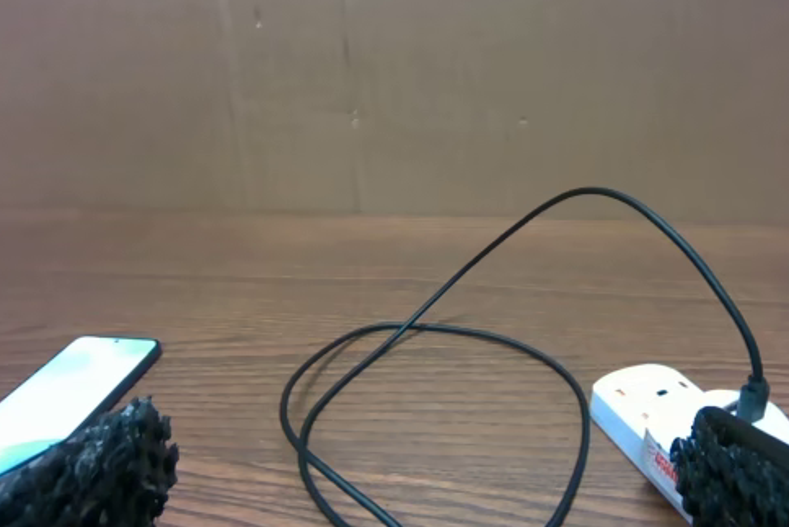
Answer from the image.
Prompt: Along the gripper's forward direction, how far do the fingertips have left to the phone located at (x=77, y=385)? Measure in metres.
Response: about 0.221 m

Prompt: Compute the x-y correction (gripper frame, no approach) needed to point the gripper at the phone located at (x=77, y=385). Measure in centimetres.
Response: 25.4 cm to the left / 17.8 cm down

